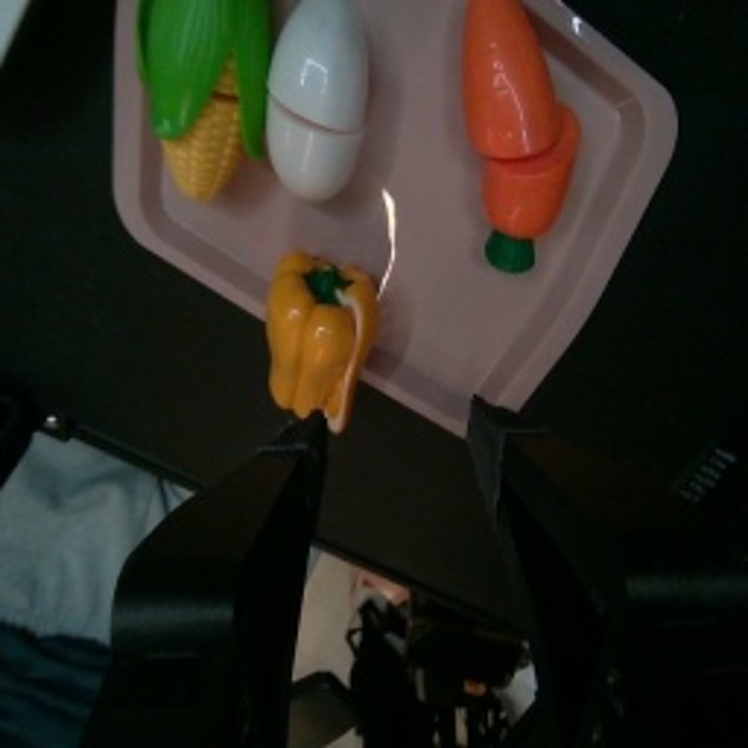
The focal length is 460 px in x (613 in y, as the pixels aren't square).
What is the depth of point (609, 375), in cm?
23.8
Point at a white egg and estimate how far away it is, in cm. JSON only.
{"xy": [317, 83], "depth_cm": 16.6}
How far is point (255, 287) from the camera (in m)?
0.23
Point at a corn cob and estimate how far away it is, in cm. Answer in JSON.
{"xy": [200, 162], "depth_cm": 18.1}
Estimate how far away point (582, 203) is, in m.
0.20
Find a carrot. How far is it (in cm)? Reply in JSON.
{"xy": [509, 106], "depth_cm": 17.0}
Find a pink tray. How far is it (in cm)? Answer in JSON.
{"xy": [410, 217], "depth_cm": 21.1}
